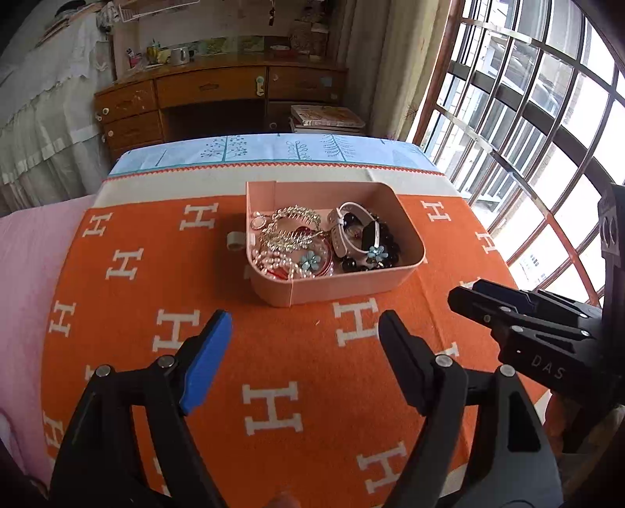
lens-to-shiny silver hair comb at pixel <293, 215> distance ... 0.287 metres
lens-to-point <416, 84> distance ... 0.520 metres
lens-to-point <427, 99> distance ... 0.756 metres
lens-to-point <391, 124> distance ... 0.651 metres
